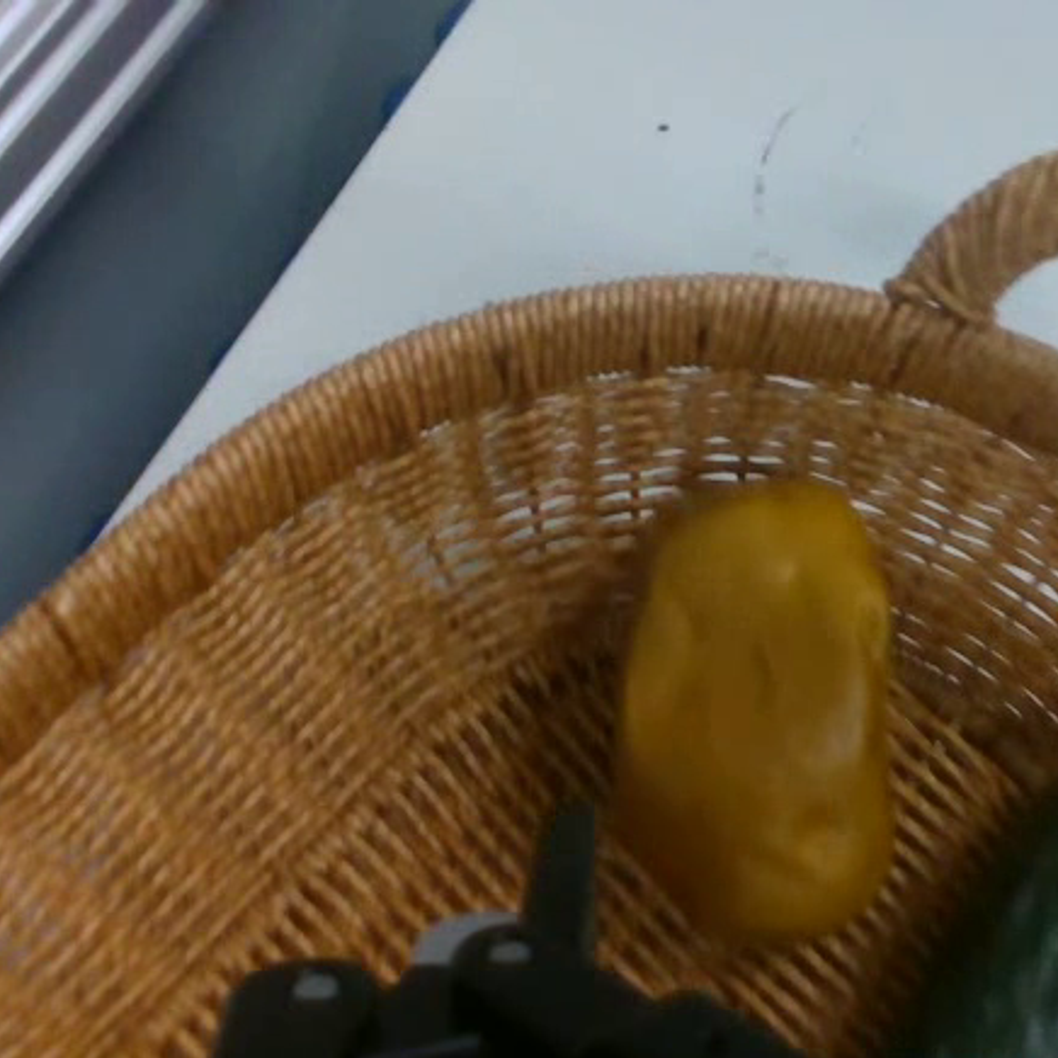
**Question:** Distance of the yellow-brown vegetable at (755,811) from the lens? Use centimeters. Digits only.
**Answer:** 26.4

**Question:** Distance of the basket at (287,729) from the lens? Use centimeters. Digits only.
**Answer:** 30.3

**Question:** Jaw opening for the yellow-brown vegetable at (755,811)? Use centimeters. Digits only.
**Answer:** 4.8

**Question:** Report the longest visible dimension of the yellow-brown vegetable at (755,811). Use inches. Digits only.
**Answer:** 3.4

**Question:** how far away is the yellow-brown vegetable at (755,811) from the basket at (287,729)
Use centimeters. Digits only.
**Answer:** 10.2

